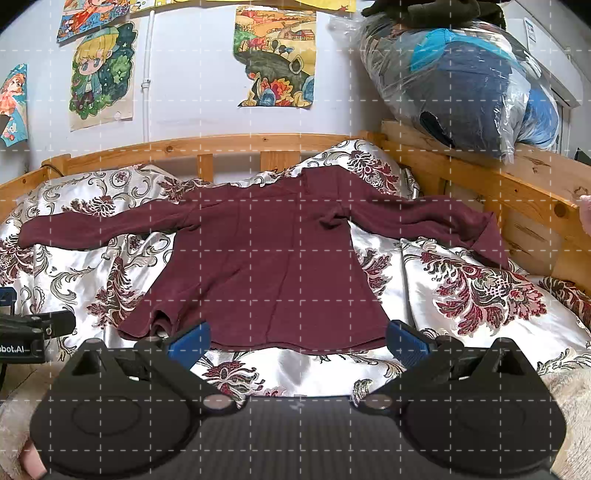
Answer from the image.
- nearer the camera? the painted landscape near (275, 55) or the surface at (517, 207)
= surface at (517, 207)
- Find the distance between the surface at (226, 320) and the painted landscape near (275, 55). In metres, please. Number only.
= 0.785
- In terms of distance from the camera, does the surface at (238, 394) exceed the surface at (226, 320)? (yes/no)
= No.
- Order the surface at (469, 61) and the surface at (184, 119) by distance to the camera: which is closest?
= surface at (469, 61)
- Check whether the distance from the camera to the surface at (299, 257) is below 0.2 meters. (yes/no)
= No.
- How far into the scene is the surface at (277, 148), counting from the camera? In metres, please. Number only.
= 0.768
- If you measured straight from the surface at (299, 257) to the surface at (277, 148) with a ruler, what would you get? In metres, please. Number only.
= 0.441
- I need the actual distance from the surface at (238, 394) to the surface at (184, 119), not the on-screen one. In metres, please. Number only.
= 0.797
